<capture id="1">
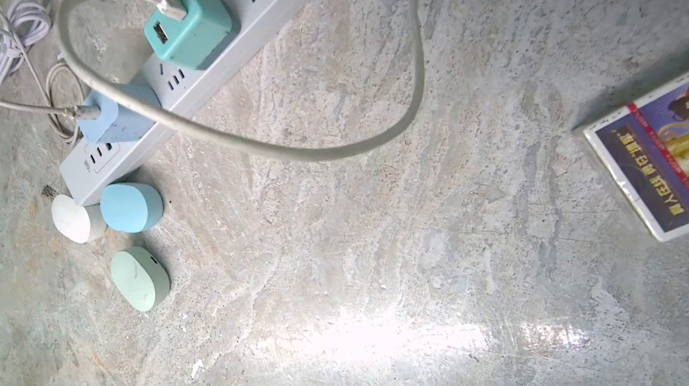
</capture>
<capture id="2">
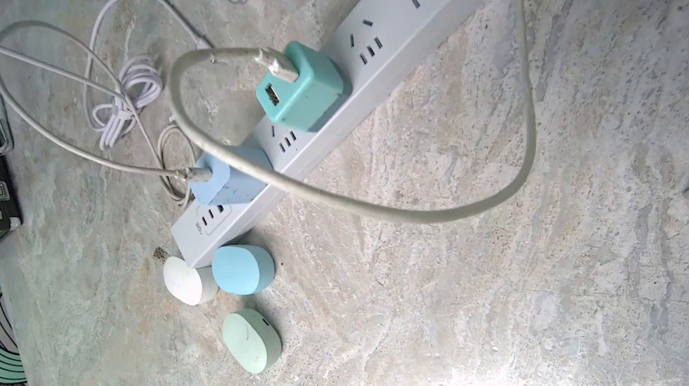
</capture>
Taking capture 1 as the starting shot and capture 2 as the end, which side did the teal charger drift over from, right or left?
left

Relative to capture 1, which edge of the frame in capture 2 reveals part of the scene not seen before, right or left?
left

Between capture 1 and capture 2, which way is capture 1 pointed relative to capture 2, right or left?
right

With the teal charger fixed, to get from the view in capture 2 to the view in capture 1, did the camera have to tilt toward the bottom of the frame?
yes

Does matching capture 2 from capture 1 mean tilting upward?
yes

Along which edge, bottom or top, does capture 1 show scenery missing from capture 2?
bottom

